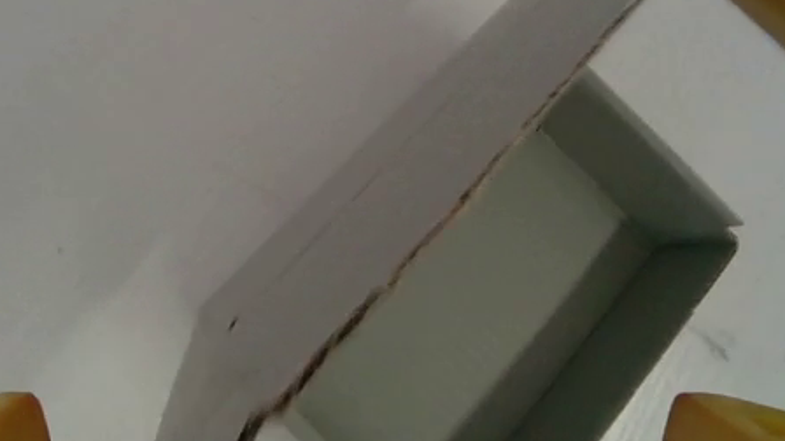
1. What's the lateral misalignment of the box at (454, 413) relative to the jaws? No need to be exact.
Estimate: 3 centimeters right.
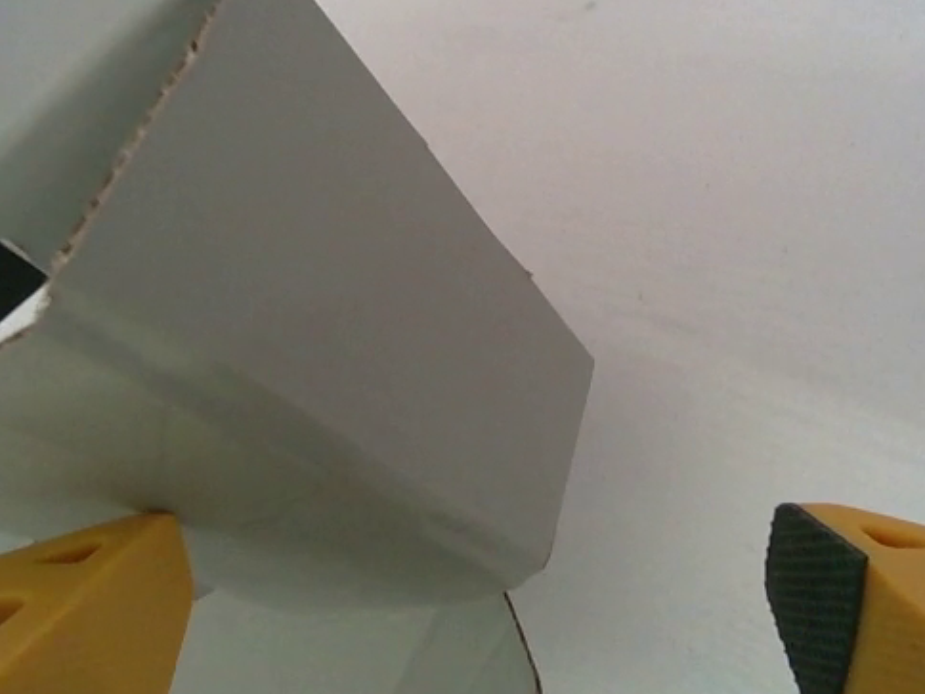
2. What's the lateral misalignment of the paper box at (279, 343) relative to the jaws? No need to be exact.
Estimate: 2 centimeters left.
